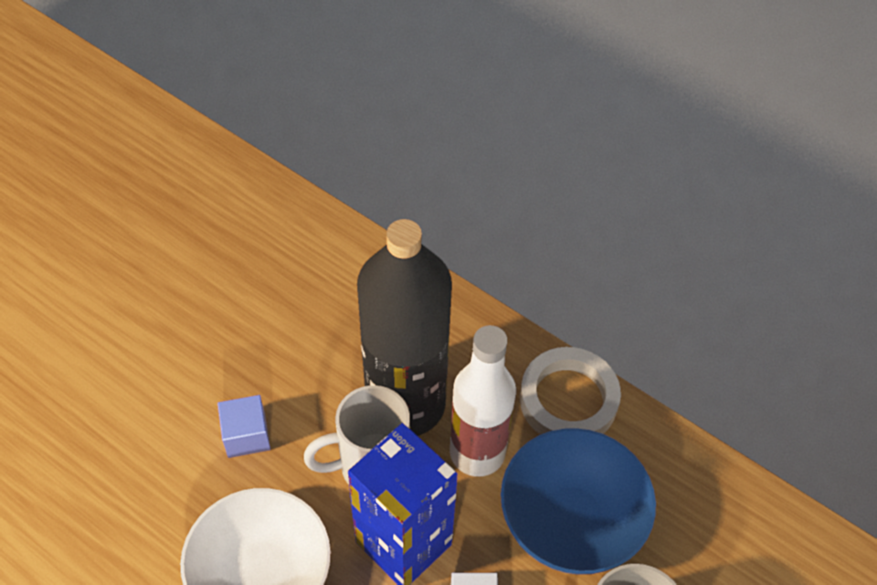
**From where this photo was taken, how far away is the bottle located at x=406, y=324? In m, please.**
1.00 m.

**does the box located at x=403, y=505 sit closer to the lens than the bowl located at x=577, y=501 does
Answer yes or no.**
Yes.

**Looking at this photo, what's the depth of the spot at pixel x=620, y=523? In m, please.**
1.14 m.

**What's the straight distance from the box located at x=403, y=505 over to the bowl located at x=577, y=501? In m, please.**
0.26 m.

